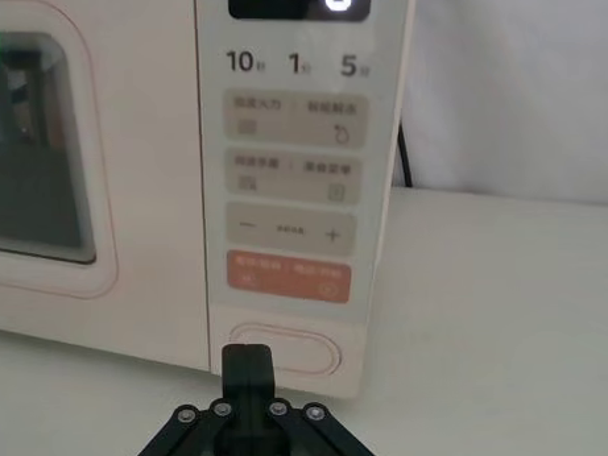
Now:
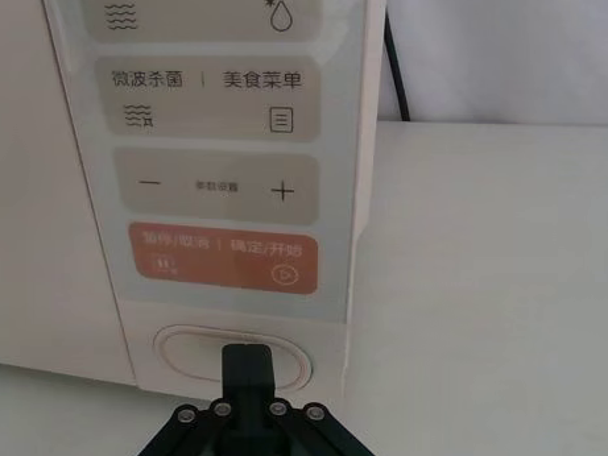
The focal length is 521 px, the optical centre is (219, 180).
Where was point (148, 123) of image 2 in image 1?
[253, 187]
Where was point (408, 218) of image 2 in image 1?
[409, 265]
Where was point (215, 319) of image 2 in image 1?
[276, 320]
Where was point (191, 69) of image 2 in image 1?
[285, 158]
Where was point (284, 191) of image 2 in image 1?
[333, 235]
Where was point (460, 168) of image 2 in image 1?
[453, 229]
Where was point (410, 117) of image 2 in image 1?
[413, 184]
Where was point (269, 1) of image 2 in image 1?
[336, 127]
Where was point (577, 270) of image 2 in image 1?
[537, 313]
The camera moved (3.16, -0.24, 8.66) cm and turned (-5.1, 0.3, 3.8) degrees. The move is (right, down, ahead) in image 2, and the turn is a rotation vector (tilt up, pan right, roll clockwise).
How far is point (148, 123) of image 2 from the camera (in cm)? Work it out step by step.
Match in image 1: (253, 187)
Lens distortion: small
With the camera's turn undone = (253, 187) rotated by (5.1, -0.3, -3.8) degrees = (249, 138)
Parallax in x = 249 - 148 = 101 px
Pixels from centre = 249 - 219 = 30 px
Depth = (focal length * move right - pixels from centre * move ahead) / parallax = (521 * 3.16 - 30 * 8.66) / 101 = (1646.36 - 259.8) / 101 = 1386.56 / 101 = 13.7 cm
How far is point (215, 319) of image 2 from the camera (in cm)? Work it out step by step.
Match in image 1: (276, 320)
Lens distortion: small
With the camera's turn undone = (276, 320) rotated by (5.1, -0.3, -3.8) degrees = (280, 267)
Parallax in x = 280 - 215 = 65 px
Pixels from centre = 280 - 219 = 61 px
Depth = (focal length * move right - pixels from centre * move ahead) / parallax = (521 * 3.16 - 61 * 8.66) / 65 = (1646.36 - 528.26) / 65 = 1118.1 / 65 = 17.2 cm
